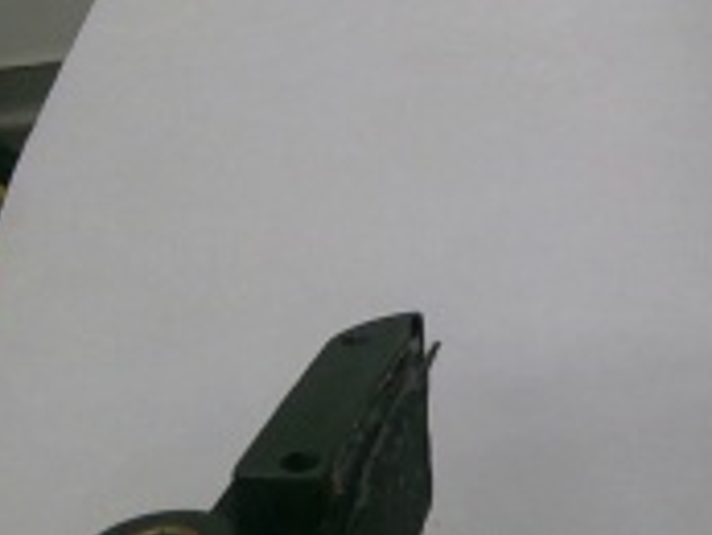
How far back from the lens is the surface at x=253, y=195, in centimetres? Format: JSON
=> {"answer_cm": 24.3}
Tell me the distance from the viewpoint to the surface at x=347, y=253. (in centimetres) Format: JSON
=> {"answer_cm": 21.9}
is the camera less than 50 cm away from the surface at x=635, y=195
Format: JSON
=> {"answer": true}
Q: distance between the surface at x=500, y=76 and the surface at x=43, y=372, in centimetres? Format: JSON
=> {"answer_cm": 14.8}
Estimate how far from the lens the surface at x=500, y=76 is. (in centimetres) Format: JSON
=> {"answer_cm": 27.0}
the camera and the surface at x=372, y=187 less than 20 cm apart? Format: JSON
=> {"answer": false}
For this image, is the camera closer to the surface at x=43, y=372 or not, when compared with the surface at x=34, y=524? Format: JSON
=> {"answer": false}
